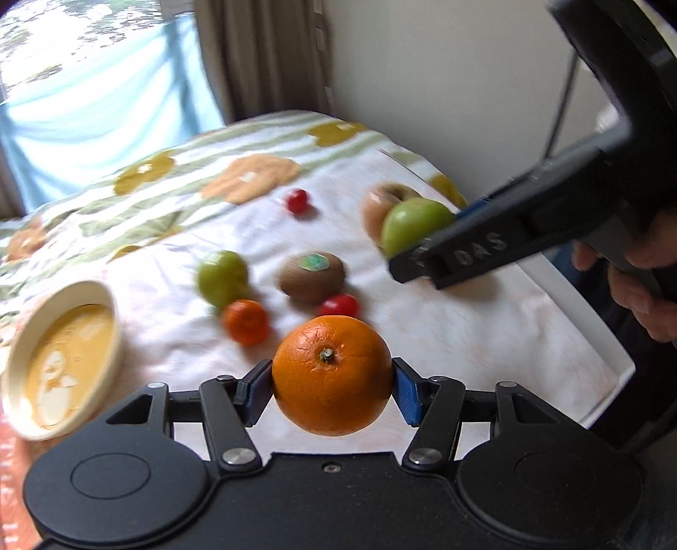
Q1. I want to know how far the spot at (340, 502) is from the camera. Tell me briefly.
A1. The distance from the camera to the spot at (340, 502) is 5.0cm.

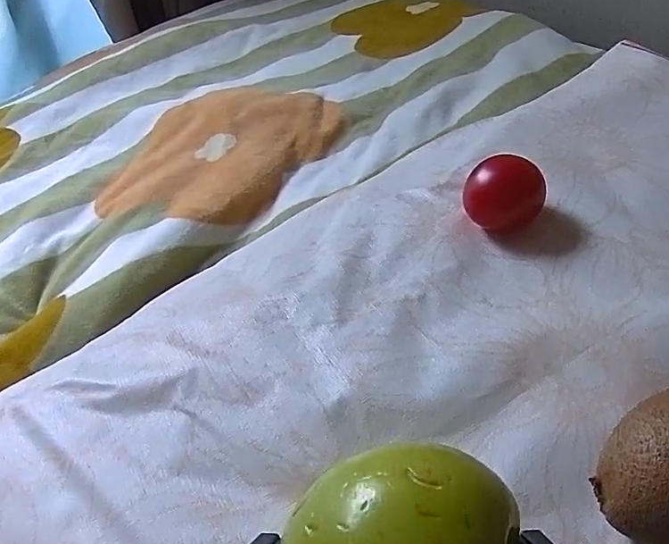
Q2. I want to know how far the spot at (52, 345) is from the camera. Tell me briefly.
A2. The distance from the camera to the spot at (52, 345) is 52.3cm.

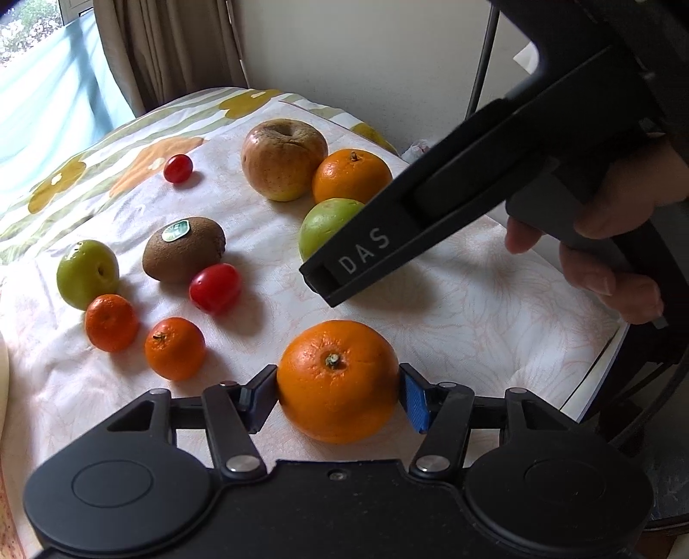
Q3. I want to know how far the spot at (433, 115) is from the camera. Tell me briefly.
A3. The distance from the camera to the spot at (433, 115) is 71.0cm.

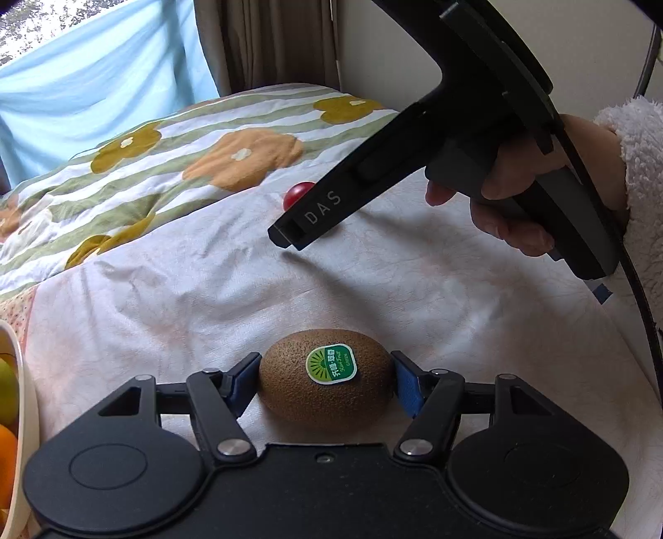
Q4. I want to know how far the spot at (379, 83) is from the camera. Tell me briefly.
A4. The distance from the camera to the spot at (379, 83) is 95.7cm.

